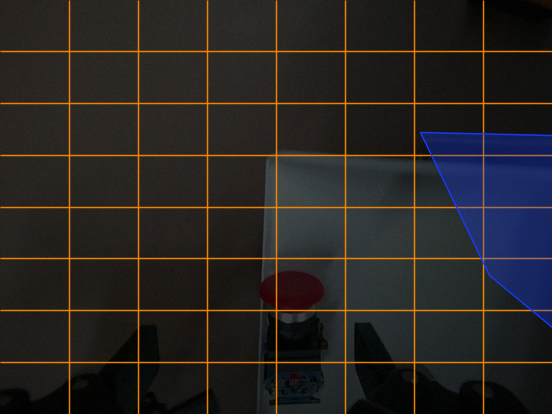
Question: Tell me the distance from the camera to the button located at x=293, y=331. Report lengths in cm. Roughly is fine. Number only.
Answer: 21

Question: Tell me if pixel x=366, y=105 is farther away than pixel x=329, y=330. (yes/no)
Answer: Yes

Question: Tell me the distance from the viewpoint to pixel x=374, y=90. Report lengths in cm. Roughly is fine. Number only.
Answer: 33

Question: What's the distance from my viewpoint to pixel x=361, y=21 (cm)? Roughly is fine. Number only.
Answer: 32

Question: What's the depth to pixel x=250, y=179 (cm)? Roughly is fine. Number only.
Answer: 35

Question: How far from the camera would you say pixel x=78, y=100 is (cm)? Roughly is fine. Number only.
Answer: 33

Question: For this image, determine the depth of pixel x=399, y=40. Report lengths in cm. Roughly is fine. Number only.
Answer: 32

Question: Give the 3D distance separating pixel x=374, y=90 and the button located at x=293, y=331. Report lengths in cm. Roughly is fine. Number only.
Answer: 25

